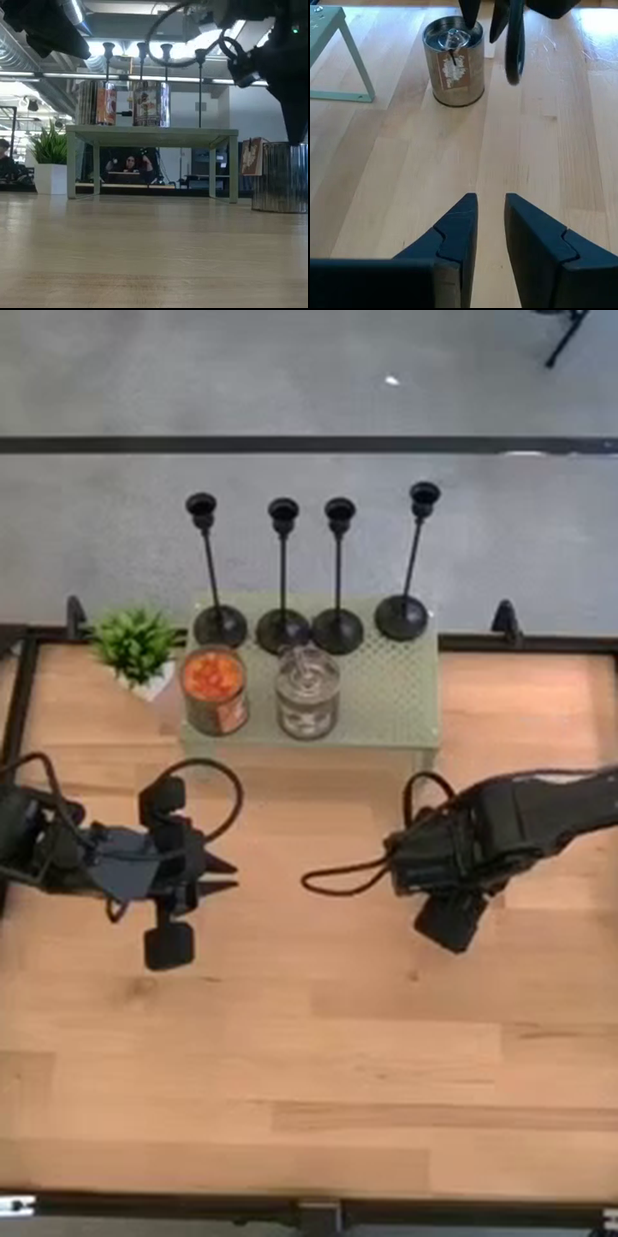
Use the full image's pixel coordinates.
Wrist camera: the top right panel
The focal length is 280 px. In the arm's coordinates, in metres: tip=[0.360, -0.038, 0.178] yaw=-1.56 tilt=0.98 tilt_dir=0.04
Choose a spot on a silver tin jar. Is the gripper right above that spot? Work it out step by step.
Silver tin jar: pixel (454, 63)
Going straight down, the gripper lands at: (483, 293)
Error right in the image ≈ -0.026 m
Error up in the image ≈ 0.227 m
Image right, in the arm's axes = (cos(yaw), sin(yaw)) = (cos(-1.56), sin(-1.56)) = (0.011, -1.000)
Image up, in the arm's axes = (-sin(yaw), cos(yaw)) = (1.000, 0.011)
Move = error right · image right + error up · image up = -0.026 · (0.011, -1.000) + 0.227 · (1.000, 0.011) = (0.227, 0.028) m
New position = tip + move = (0.360, -0.038) + (0.227, 0.028) = (0.587, -0.010) m
Length of the move = √(0.227² + 0.028²) = 0.229 m
Lined up (within 0.02 m)? 0.229 ≥ 0.02, so no
